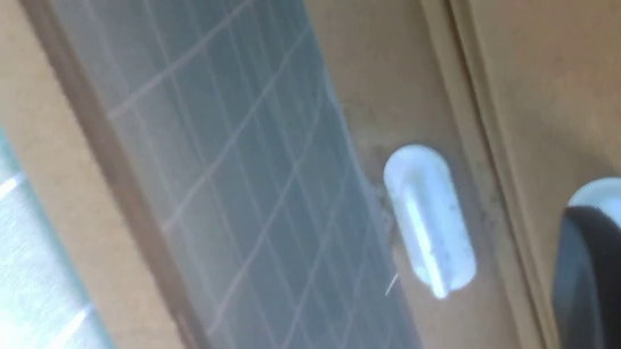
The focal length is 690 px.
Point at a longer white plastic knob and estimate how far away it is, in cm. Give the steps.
Location: (427, 221)
Edge pixels: (399, 230), (462, 210)
Apparent span = √((462 − 399)² + (230 − 210)²) = 66 px
Actual span ≈ 1.6 cm
Depth = focal length × actual span / apparent span = 690 × 1.6 / 66 = 16.7 cm
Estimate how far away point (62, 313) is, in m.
0.220
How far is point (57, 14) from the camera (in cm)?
18.7
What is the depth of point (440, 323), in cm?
18.3
